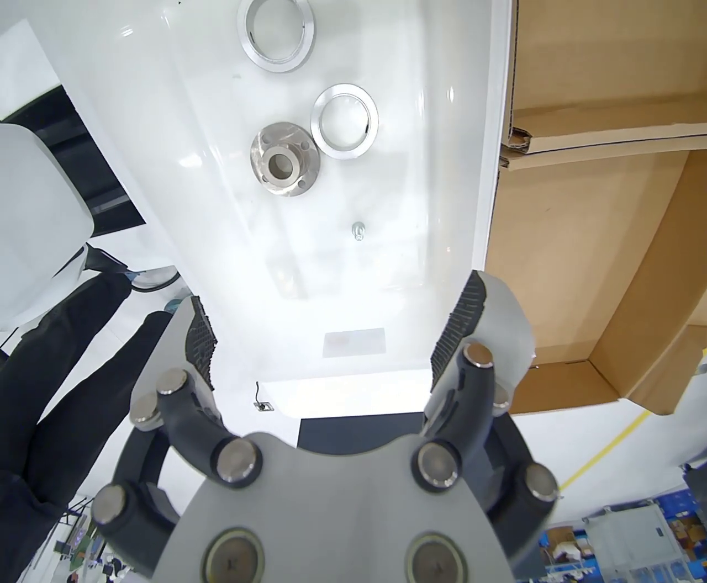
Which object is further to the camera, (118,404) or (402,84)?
(118,404)

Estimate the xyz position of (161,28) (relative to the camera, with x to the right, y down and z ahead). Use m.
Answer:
(-0.121, -0.169, 0.166)

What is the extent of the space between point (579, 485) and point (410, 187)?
14.929 feet

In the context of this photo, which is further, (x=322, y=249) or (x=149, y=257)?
(x=149, y=257)

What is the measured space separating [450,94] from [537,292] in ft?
0.768

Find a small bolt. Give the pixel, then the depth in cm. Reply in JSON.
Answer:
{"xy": [359, 231], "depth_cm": 25.8}

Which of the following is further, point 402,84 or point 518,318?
point 402,84

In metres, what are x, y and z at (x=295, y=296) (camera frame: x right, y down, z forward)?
(-0.056, 0.019, 0.316)

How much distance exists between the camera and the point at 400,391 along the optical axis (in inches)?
16.73

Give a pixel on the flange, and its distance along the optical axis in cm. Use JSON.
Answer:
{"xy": [285, 159], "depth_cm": 20.6}

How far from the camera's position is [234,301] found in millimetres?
223

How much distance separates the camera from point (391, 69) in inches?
7.05

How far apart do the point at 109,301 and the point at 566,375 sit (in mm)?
1262

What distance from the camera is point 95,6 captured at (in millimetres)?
113

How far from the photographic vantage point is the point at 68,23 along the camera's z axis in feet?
0.333

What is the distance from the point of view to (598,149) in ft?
0.476

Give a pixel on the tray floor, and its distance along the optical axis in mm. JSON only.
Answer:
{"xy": [418, 167], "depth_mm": 218}

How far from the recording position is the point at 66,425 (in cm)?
70.9

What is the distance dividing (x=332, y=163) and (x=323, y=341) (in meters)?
0.163

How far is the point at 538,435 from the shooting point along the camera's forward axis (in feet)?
6.875
